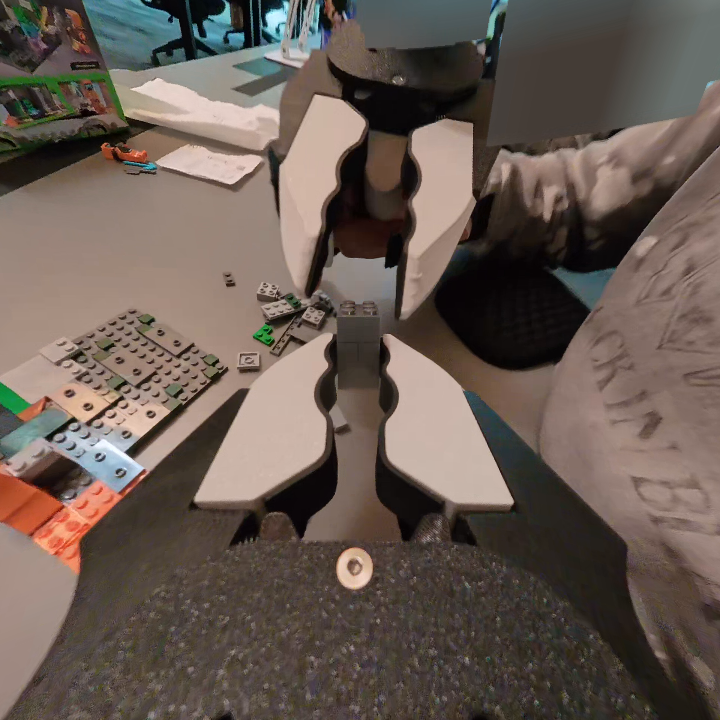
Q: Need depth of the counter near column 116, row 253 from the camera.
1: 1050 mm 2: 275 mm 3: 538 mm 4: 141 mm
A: 2
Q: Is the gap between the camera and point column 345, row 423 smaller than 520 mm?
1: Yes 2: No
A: 1
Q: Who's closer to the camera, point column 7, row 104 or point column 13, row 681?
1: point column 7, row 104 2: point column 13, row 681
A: 2
